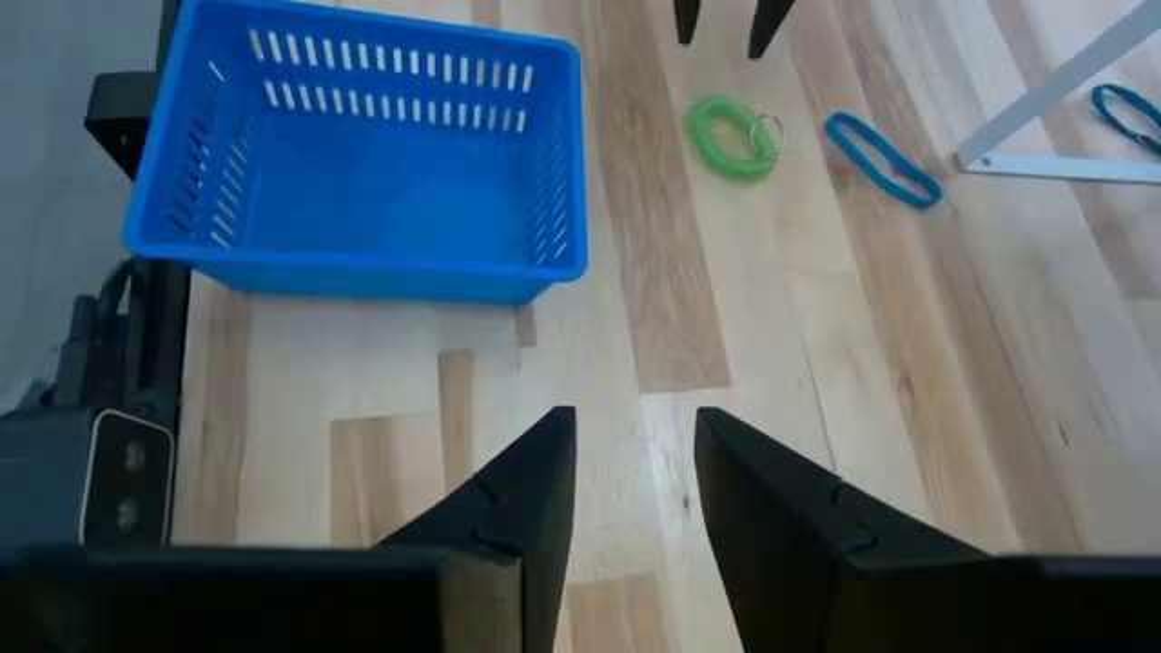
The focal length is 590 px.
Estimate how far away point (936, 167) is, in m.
0.356
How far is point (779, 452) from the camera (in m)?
0.084
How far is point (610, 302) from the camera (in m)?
0.280
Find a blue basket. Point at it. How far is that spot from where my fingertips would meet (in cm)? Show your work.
Where the fingertips would meet: at (640, 429), depth: about 10.9 cm
Blue basket: at (360, 171), depth: about 27.6 cm
Forward = object depth - fingertip depth = 27.6 - 10.9 = 16.7 cm
Right of the fingertips: about -11.5 cm
Down from the fingertips: about -9.2 cm
Straight-line distance = sqrt(forward^2 + right^2 + down^2) = sqrt(16.7^2 + (-11.5)^2 + (-9.2)^2) = 22.3 cm
